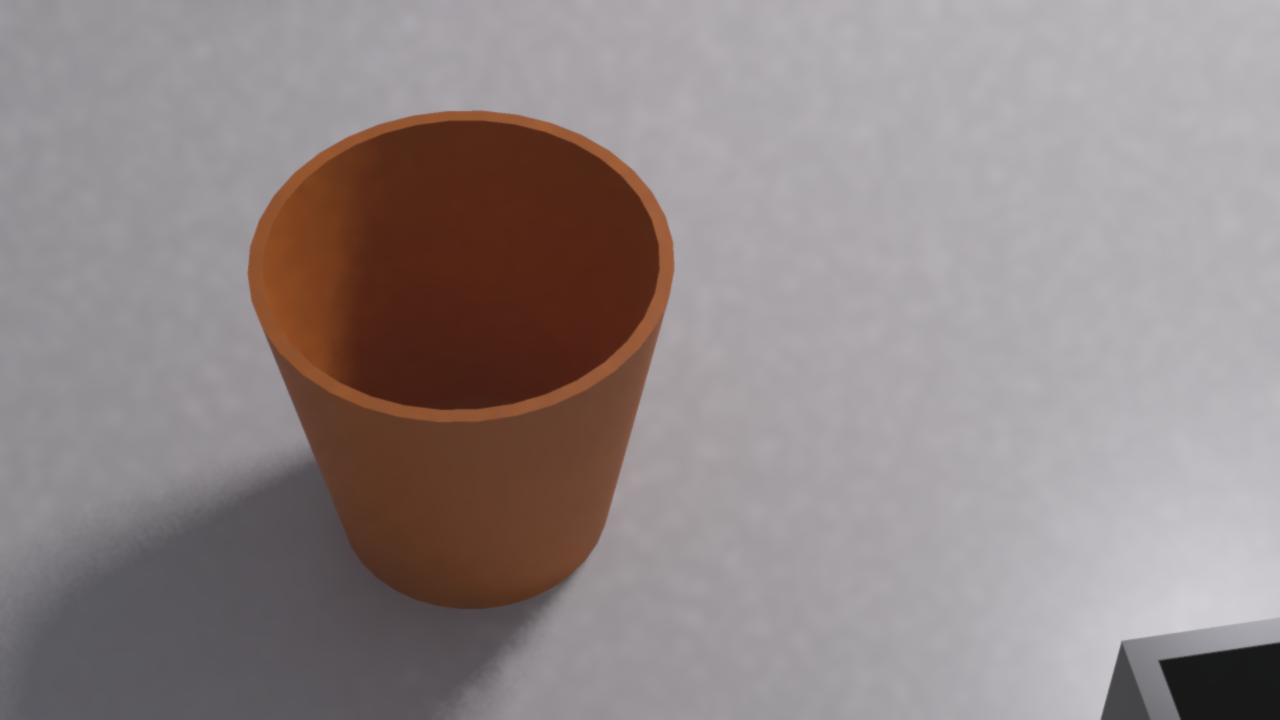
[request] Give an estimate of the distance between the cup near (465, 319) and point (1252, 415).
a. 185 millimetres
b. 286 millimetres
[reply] a. 185 millimetres
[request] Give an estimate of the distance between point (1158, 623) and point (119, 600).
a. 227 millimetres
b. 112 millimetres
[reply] a. 227 millimetres
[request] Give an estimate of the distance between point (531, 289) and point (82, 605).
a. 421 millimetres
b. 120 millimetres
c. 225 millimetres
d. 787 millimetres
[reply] b. 120 millimetres
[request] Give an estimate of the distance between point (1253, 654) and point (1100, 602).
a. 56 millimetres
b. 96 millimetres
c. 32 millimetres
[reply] b. 96 millimetres
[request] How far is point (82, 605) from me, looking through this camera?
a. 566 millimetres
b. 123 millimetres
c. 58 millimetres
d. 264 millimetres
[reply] a. 566 millimetres
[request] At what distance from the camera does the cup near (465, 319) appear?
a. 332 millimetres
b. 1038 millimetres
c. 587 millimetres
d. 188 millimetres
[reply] c. 587 millimetres
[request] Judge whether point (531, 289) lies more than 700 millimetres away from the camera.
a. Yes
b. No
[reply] b. No
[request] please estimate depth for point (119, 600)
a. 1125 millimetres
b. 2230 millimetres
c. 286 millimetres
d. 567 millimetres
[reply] d. 567 millimetres
